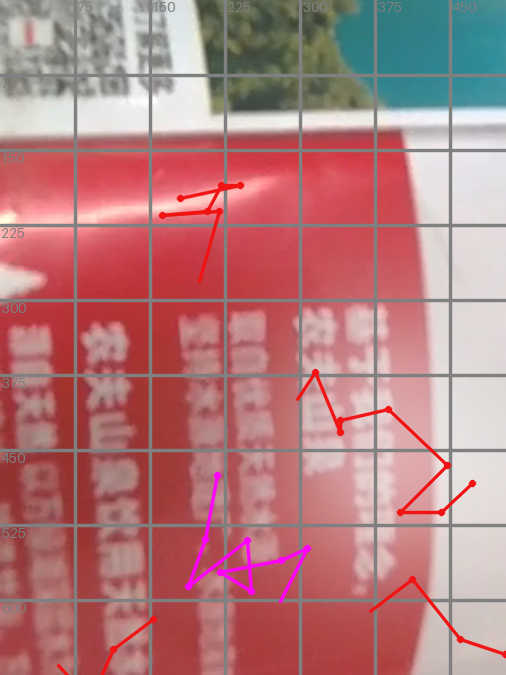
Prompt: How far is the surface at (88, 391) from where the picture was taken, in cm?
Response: 5.3 centimeters

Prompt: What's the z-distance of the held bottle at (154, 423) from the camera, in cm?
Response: 5.4 centimeters

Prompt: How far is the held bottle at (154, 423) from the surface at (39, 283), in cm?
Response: 1.2 centimeters

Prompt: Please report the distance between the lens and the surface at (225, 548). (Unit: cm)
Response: 5.6 centimeters

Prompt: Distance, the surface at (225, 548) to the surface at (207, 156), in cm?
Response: 2.8 centimeters

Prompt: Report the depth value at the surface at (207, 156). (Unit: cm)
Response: 5.5 centimeters

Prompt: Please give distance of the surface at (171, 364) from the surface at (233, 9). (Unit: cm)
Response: 2.9 centimeters

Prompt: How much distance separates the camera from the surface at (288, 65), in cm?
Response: 5.9 centimeters

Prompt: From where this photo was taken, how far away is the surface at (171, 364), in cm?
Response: 5.4 centimeters

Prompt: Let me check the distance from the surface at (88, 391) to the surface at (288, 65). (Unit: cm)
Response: 2.8 centimeters

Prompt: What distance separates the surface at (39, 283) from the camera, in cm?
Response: 5.3 centimeters

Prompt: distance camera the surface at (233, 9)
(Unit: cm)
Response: 6.2 centimeters

